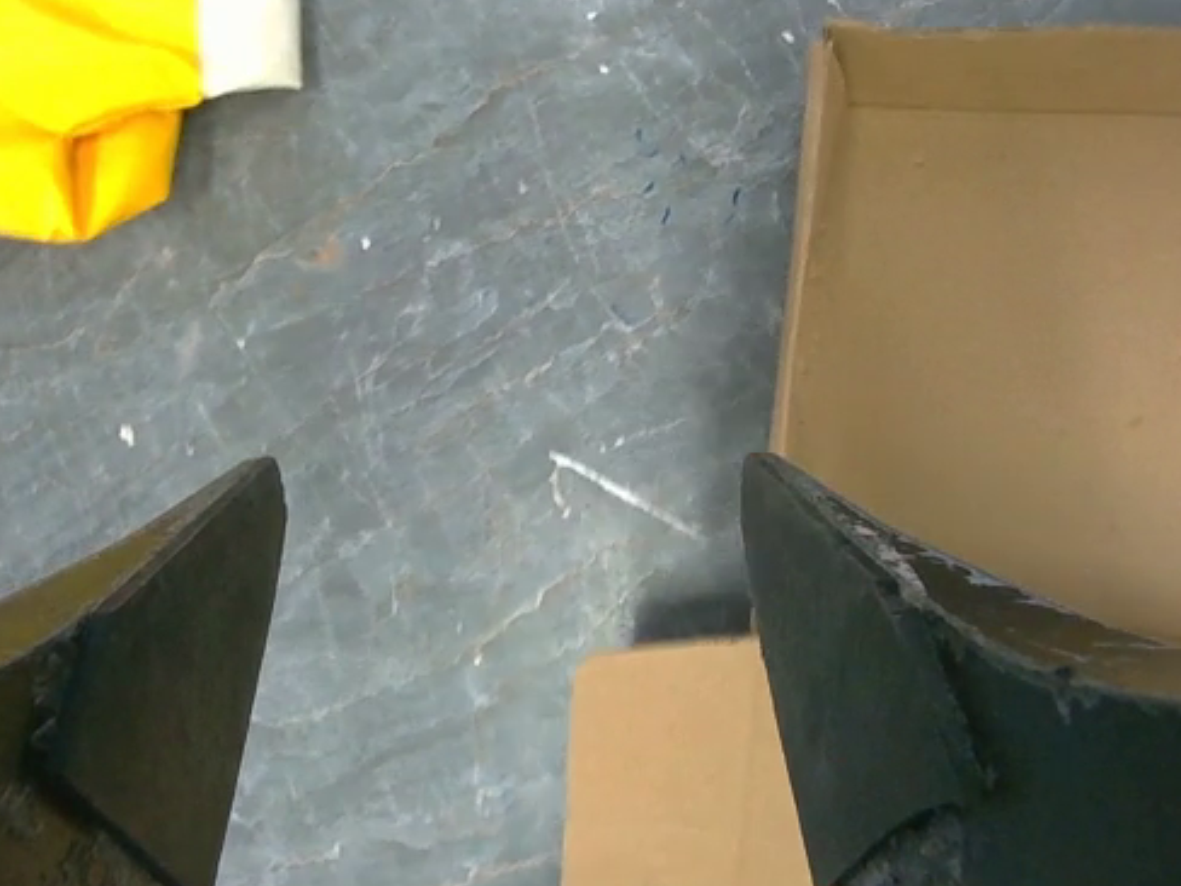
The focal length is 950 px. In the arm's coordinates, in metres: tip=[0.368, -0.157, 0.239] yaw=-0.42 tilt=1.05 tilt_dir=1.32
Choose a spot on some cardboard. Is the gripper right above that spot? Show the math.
Cardboard: pixel (683, 826)
Going straight down, the gripper lands at: (664, 487)
Offset right in the picture ≈ 0.007 m
Offset up in the picture ≈ -0.110 m
Picture right, in the arm's axes = (cos(yaw), sin(yaw)) = (cos(-0.42), sin(-0.42)) = (0.913, -0.408)
Picture up, in the arm's axes = (-sin(yaw), cos(yaw)) = (0.408, 0.913)
Move = offset right · picture right + offset up · picture up = 0.007 · (0.913, -0.408) + (-0.110) · (0.408, 0.913) = (-0.038, -0.103) m
Target = tip + move = (0.368, -0.157) + (-0.038, -0.103) = (0.330, -0.260) m
Length of the move = √((-0.038)² + (-0.103)²) = 0.110 m
Lined up (within 0.02 m)? 0.110 ≥ 0.02, so no
